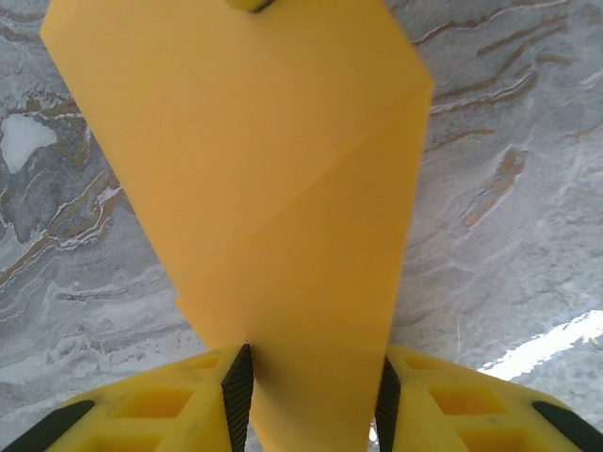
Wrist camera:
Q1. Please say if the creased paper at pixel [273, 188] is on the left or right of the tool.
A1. Left

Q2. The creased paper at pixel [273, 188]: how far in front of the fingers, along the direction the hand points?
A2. 1 inch

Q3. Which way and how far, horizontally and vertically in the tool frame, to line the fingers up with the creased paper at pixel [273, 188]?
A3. 10 mm to the left, then 38 mm up

